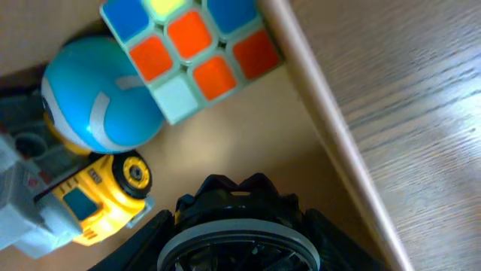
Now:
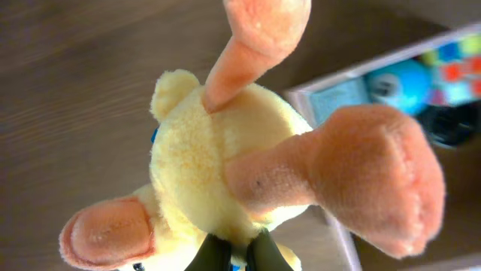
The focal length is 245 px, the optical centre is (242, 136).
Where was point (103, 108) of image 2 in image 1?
out of view
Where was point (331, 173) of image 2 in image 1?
out of view
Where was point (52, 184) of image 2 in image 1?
out of view
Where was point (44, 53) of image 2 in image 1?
out of view
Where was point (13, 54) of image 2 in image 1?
out of view
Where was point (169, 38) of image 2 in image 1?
out of view
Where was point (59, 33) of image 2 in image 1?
out of view
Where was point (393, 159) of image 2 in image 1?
out of view
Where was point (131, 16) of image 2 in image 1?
out of view
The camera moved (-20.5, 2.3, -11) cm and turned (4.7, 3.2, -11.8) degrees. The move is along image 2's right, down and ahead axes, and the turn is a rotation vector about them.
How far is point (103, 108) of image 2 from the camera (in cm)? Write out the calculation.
Match in image 1: out of view, so can't triangulate
Depth ≈ 32.1 cm
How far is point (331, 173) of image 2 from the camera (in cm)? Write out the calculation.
Match in image 1: out of view, so can't triangulate
Depth ≈ 6.4 cm
